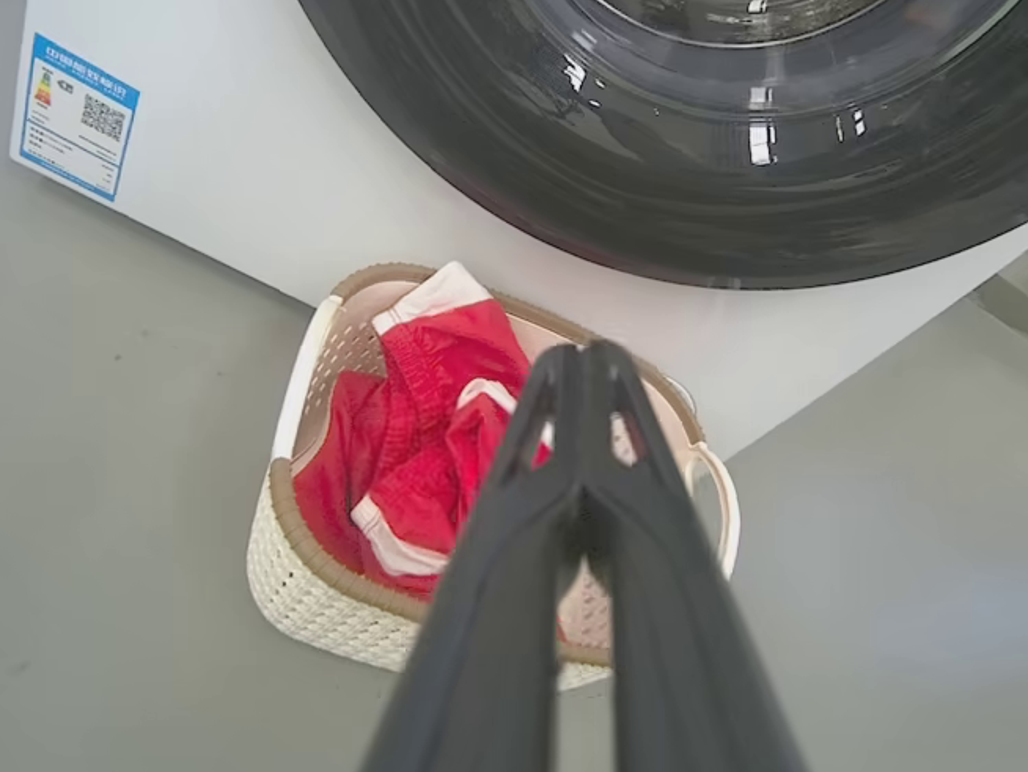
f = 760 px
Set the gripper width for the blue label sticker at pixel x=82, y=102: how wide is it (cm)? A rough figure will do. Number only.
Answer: 7
